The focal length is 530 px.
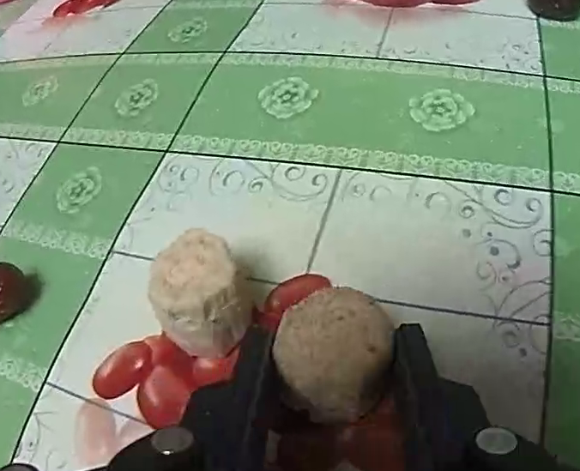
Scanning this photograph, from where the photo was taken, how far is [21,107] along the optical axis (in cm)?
23.5

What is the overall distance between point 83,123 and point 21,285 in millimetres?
87

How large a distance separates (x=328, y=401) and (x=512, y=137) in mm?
110

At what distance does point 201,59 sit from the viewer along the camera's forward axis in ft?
0.737

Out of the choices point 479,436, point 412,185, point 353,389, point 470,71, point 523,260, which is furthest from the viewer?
point 470,71

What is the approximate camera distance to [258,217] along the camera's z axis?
0.164 metres

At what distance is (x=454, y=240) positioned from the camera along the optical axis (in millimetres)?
145

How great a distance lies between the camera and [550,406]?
0.367 ft

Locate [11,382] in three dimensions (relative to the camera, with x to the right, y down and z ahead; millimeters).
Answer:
(-87, 46, 145)

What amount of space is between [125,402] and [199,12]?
20.0cm

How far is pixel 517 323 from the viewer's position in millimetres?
126

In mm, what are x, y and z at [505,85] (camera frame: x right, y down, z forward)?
(80, -56, 181)

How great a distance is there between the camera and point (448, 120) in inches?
6.85

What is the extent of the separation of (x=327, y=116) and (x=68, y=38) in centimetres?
17.9

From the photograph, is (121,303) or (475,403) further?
(121,303)

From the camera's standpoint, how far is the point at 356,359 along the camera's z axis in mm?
110

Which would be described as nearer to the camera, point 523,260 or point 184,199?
point 523,260

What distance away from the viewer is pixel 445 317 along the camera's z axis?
132 millimetres

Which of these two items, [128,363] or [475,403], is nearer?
[475,403]

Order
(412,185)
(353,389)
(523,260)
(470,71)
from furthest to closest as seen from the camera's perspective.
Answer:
1. (470,71)
2. (412,185)
3. (523,260)
4. (353,389)

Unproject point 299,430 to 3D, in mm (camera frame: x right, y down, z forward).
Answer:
(2, 47, 122)

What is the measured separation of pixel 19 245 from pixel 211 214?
0.077 meters

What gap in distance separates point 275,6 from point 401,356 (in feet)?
0.645
